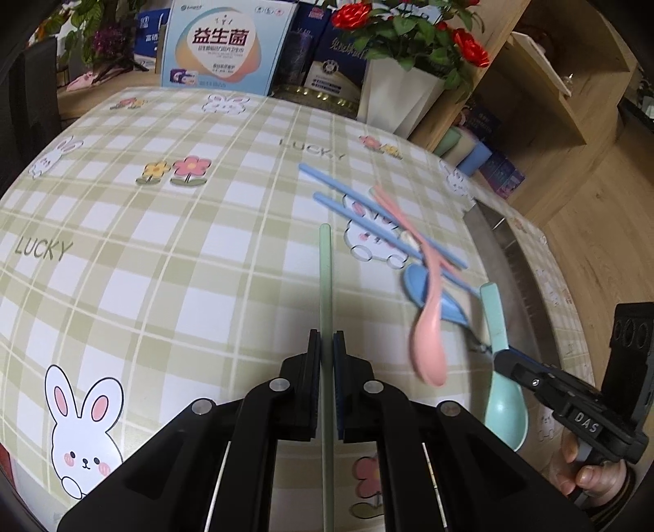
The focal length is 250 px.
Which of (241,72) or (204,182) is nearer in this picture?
(204,182)

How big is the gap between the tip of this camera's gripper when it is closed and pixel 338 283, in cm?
7.7

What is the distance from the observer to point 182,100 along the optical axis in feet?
0.985

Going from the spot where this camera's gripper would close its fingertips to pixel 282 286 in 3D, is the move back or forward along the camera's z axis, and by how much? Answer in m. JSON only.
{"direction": "forward", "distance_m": 0.053}

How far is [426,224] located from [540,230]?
636mm

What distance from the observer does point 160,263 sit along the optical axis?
0.513 feet

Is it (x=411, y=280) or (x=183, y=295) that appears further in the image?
(x=411, y=280)

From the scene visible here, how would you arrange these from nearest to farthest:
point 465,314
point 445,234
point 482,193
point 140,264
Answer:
point 140,264 → point 465,314 → point 445,234 → point 482,193

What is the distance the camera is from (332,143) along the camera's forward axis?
13.43 inches

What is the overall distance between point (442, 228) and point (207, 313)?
0.980 feet

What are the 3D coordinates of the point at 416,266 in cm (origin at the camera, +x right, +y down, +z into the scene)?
(8.2, -0.5, 21.4)

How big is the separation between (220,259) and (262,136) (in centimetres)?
20.6

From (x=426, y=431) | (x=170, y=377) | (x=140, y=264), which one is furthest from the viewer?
(x=140, y=264)

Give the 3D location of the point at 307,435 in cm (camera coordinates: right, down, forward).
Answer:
(-0.5, 5.0, 6.6)

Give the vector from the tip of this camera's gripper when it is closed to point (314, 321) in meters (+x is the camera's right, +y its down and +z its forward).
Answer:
(-0.007, 0.000, 0.047)

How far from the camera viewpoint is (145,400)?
0.350 feet

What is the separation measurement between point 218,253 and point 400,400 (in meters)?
0.161

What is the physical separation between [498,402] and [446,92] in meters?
0.536

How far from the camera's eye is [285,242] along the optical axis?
0.679ft

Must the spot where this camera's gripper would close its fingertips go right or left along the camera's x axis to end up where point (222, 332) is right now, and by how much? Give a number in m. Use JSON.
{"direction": "left", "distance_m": 0.066}

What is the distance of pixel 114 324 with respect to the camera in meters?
0.121

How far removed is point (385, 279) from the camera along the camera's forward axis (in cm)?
22.2

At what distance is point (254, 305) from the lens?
167 millimetres

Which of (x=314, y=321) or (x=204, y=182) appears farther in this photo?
(x=204, y=182)

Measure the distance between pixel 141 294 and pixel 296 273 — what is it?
119 mm

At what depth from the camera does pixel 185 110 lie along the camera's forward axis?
11.13 inches

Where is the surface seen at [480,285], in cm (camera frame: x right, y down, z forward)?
(19.7, 1.6, 27.7)
